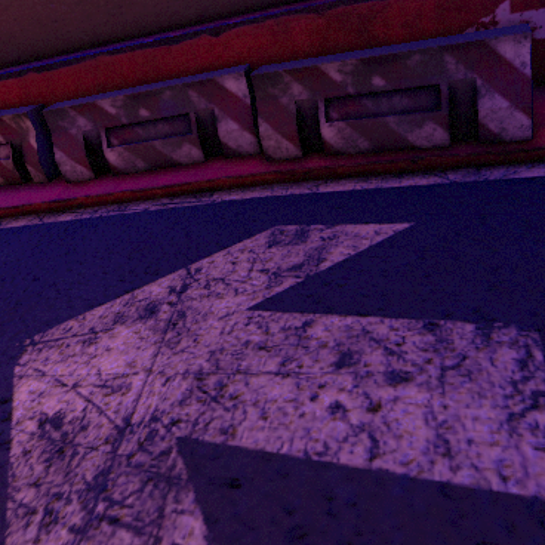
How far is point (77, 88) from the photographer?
20.2 ft

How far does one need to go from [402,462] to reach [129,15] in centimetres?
623

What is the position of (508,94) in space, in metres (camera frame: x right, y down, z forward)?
(1.97, -1.49, 3.73)

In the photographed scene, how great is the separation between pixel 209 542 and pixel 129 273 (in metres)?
2.31

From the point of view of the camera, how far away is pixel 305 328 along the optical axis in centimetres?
294

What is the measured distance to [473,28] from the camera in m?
4.68

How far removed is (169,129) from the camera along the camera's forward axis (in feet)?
16.8

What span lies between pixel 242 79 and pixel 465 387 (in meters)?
3.68

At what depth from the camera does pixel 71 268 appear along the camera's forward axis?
4222 mm

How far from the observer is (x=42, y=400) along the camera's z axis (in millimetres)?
2995

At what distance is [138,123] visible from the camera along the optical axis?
5189mm

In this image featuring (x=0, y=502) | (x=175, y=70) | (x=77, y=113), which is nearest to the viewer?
(x=0, y=502)

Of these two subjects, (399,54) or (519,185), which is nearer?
(519,185)

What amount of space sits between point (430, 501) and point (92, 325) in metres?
2.45

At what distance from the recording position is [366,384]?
99.1 inches

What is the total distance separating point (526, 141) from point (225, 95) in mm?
2941

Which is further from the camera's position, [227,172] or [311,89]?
[227,172]

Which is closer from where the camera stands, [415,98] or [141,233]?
[415,98]

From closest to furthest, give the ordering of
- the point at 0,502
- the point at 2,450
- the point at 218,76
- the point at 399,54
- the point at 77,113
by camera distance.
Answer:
1. the point at 0,502
2. the point at 2,450
3. the point at 399,54
4. the point at 218,76
5. the point at 77,113

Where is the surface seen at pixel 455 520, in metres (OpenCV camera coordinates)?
(0.69, 0.91, 1.94)

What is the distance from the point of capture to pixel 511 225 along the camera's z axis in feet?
10.7

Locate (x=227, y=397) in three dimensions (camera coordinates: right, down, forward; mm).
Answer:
(-239, 641, 2670)

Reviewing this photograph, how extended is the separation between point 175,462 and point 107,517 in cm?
35
